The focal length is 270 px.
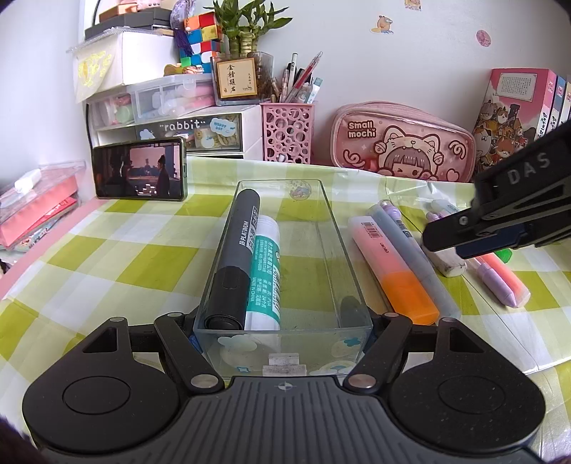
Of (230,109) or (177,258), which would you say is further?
(230,109)

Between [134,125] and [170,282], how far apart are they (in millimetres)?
227

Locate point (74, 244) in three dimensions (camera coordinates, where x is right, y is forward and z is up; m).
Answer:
(-0.227, 0.223, -0.004)

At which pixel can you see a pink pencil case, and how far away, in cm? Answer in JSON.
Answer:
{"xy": [403, 142], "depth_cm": 31.6}

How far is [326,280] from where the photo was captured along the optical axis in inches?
7.46

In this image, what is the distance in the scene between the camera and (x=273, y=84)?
0.359m

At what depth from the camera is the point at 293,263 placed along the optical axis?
205 mm

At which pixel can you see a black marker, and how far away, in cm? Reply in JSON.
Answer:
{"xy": [235, 257], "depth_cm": 13.6}

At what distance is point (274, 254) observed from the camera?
0.558 ft

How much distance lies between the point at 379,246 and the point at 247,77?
28.7cm

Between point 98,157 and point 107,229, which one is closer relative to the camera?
point 107,229

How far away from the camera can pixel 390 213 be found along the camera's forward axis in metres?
0.239

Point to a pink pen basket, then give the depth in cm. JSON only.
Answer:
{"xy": [287, 131], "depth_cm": 36.1}

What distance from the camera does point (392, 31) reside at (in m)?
0.297

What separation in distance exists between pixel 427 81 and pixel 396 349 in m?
0.441

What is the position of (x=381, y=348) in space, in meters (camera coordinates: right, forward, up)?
(0.028, 0.070, -0.032)

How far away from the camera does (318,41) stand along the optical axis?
0.328m

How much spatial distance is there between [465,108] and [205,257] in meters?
0.466

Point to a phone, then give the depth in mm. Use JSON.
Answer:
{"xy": [139, 173], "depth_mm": 295}

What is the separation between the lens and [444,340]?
0.224 ft

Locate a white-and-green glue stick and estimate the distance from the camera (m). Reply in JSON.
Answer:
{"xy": [266, 264], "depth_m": 0.156}

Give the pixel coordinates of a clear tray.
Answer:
(331, 250)

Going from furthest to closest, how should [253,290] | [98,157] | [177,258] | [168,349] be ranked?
[98,157] → [177,258] → [253,290] → [168,349]
